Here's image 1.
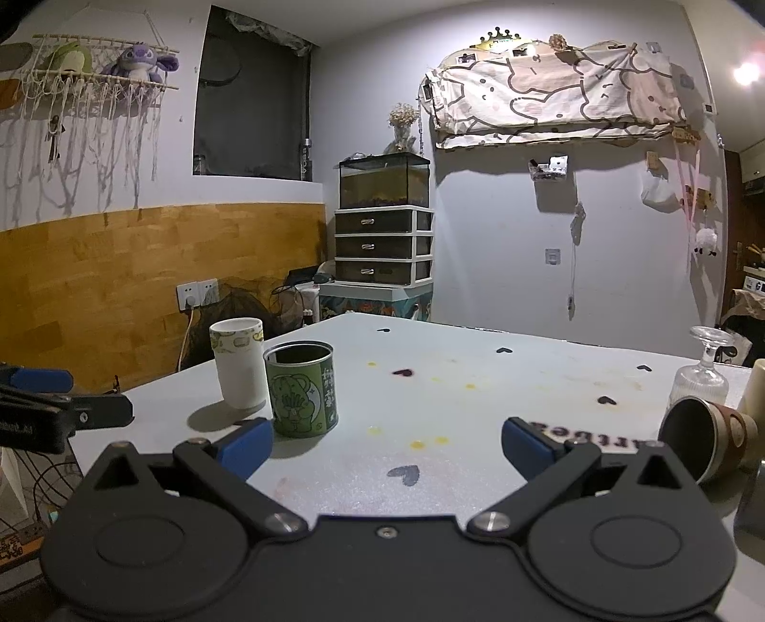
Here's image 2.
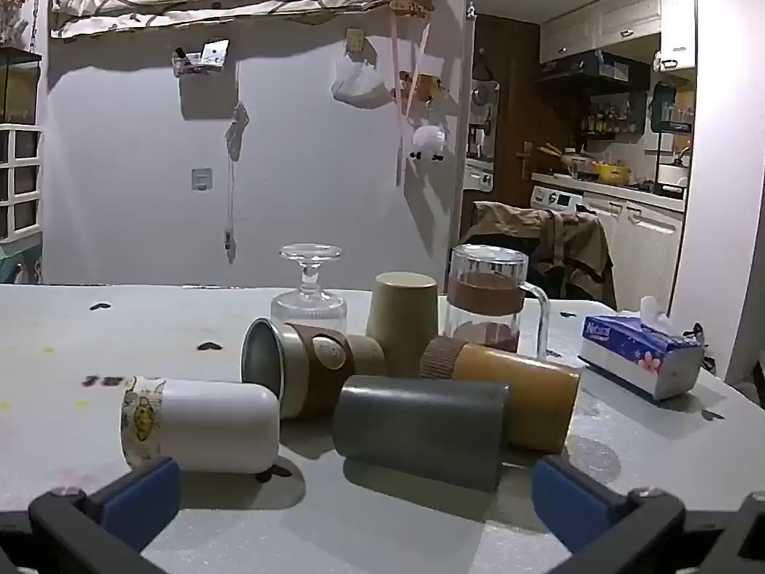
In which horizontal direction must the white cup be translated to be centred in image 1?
right
